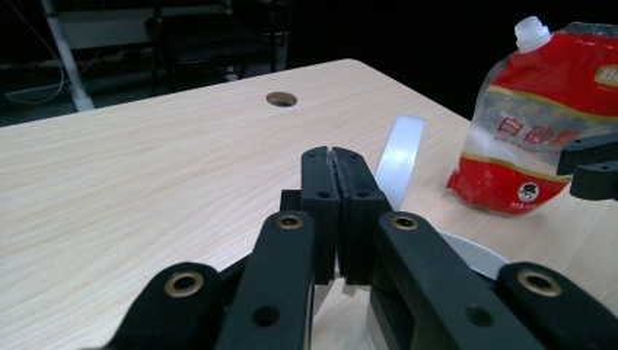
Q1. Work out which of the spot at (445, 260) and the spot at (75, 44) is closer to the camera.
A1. the spot at (445, 260)

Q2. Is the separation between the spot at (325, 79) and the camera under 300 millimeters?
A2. no

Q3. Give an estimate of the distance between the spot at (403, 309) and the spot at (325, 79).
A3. 543 millimeters

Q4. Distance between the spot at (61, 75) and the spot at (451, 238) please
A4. 2006 millimeters

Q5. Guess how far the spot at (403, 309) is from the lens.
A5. 73 millimeters

